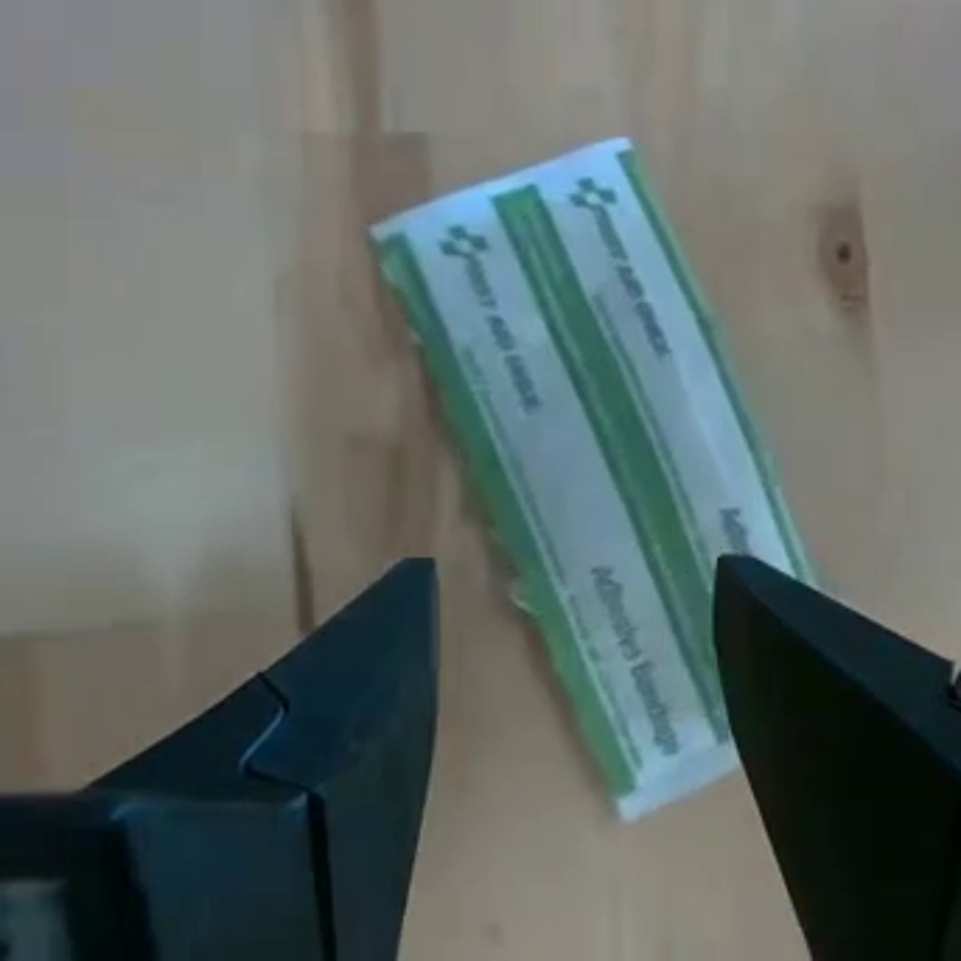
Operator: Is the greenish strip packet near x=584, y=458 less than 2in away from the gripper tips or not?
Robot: Yes.
